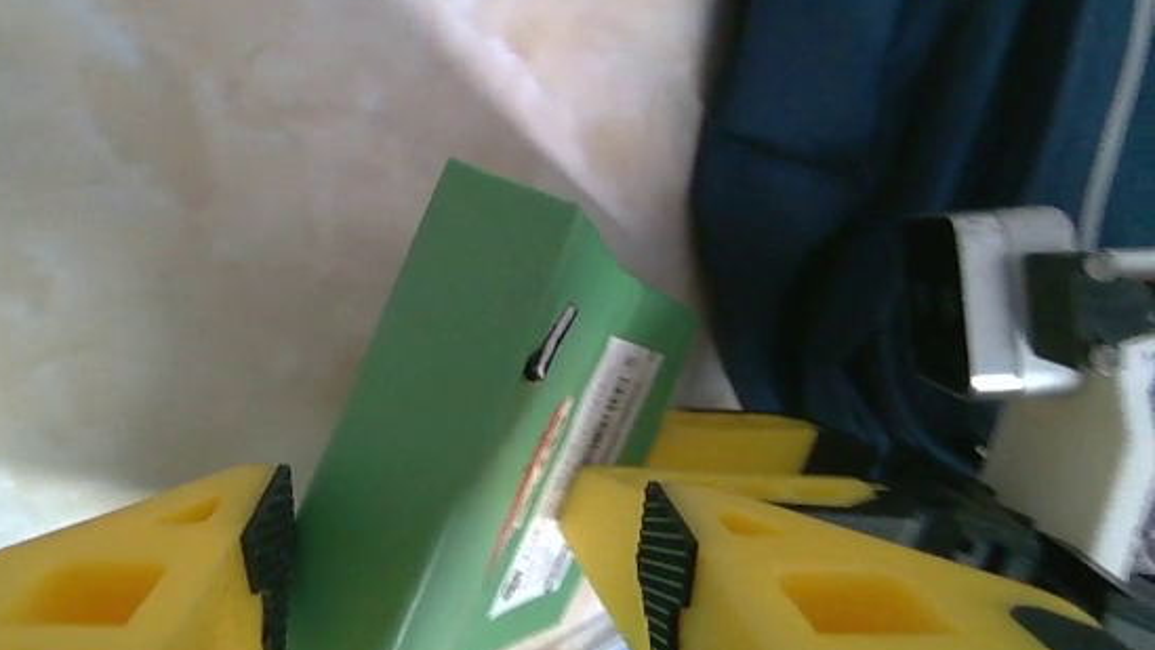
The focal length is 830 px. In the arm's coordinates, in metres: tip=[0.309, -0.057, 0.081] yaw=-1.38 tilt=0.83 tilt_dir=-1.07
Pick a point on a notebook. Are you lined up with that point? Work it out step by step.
Notebook: at (440, 400)
Spot straight below the gripper: (184, 356)
Offset right in the picture ≈ -0.002 m
Offset up in the picture ≈ 0.015 m (measured parallel to the ground, though from here the point appears below the landing spot)
Picture right, in the arm's axes = (cos(yaw), sin(yaw)) = (cos(-1.38), sin(-1.38)) = (0.190, -0.982)
Picture up, in the arm's axes = (-sin(yaw), cos(yaw)) = (0.982, 0.190)
Move = offset right · picture right + offset up · picture up = -0.002 · (0.190, -0.982) + 0.015 · (0.982, 0.190) = (0.014, 0.005) m
New position = tip + move = (0.309, -0.057) + (0.014, 0.005) = (0.323, -0.052) m
Distance to move = √(0.014² + 0.005²) = 0.015 m
Lined up (within 0.02 m)? 0.015 < 0.02, so yes
